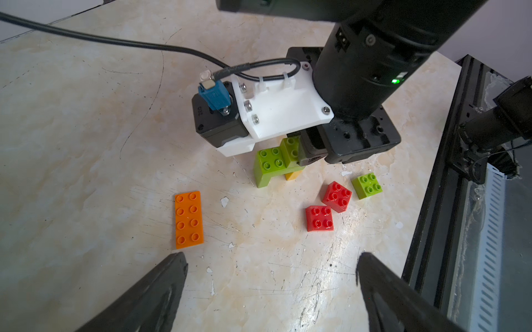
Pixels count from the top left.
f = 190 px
Q: Let's figure out how wide the orange plate at (189, 218) is. (Unit: centimeters) Roughly is fine.
A: Edge to edge, the orange plate at (189, 218) spans 3 cm.
Q: Estimate the real-world distance between the giraffe at (270, 166) and the red brick at (337, 196). (Unit: centimeters) Roughly is fine.
A: Going straight from the giraffe at (270, 166) to the red brick at (337, 196) covers 11 cm.
Q: Say the depth of the orange plate at (189, 218). (Unit: centimeters) Roughly is fine.
A: In this image, the depth of the orange plate at (189, 218) is roughly 24 cm.
Q: Guess how far the lime brick at (367, 186) is from the lens. (Unit: centimeters) Roughly is fine.
A: The camera is separated from the lime brick at (367, 186) by 29 cm.
